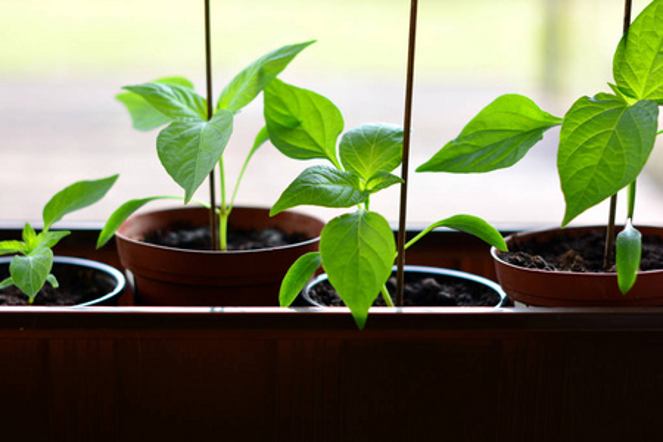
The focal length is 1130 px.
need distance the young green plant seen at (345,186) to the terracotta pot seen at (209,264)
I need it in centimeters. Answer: Straight-line distance, the young green plant seen at (345,186) to the terracotta pot seen at (209,264): 9 cm.
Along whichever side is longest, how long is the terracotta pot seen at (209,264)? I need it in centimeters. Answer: The estimate for the length of the terracotta pot seen at (209,264) is 10 cm.
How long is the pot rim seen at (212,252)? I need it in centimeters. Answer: Based on the photo, the length of the pot rim seen at (212,252) is estimated at 11 cm.
